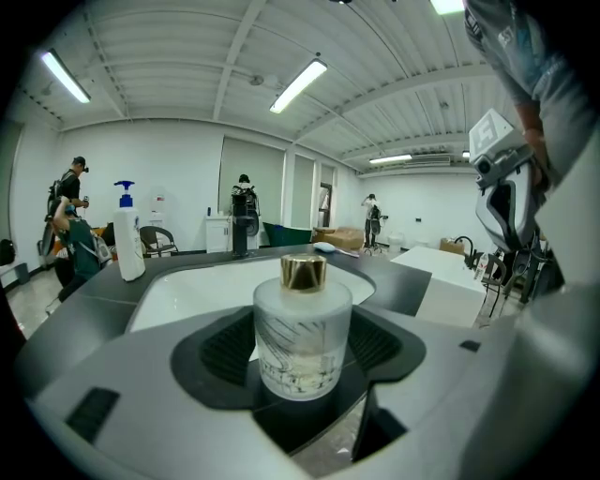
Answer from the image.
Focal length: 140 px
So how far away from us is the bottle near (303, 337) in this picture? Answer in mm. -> The depth of the bottle near (303, 337) is 57 mm.
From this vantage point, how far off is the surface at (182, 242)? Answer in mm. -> The surface at (182, 242) is at a depth of 2186 mm.
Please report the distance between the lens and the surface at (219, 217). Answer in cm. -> The surface at (219, 217) lies at roughly 214.8 cm from the camera.
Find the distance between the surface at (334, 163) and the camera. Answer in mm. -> The z-distance from the camera to the surface at (334, 163) is 4034 mm.
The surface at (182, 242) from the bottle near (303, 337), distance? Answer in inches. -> Going straight from the surface at (182, 242) to the bottle near (303, 337) covers 120.9 in.
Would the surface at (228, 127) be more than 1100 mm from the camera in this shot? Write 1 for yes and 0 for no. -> 1
